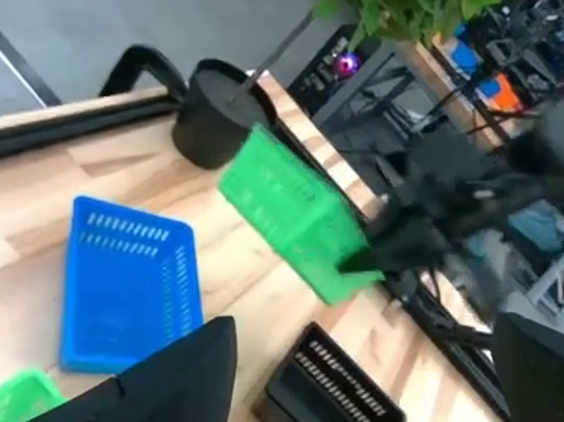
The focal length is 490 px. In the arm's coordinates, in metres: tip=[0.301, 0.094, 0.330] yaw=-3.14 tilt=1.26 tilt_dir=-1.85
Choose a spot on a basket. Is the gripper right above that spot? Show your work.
Basket: at (285, 217)
Where the gripper would land: below the picture
Gap right in the picture ≈ 0.075 m
Gap up in the picture ≈ 0.235 m
Picture right, in the arm's axes = (cos(yaw), sin(yaw)) = (cos(-3.14), sin(-3.14)) = (-1.000, -0.002)
Picture up, in the arm's axes = (-sin(yaw), cos(yaw)) = (0.002, -1.000)
Move = gap right * picture right + gap up * picture up = 0.075 * (-1.000, -0.002) + 0.235 * (0.002, -1.000) = (-0.075, -0.235) m
Goal = tip + move = (0.301, 0.094) + (-0.075, -0.235) = (0.226, -0.141) m
Distance to move = sqrt((-0.075)^2 + (-0.235)^2) = 0.247 m
Lined up (within 0.02 m)? 0.247 >= 0.02, so no
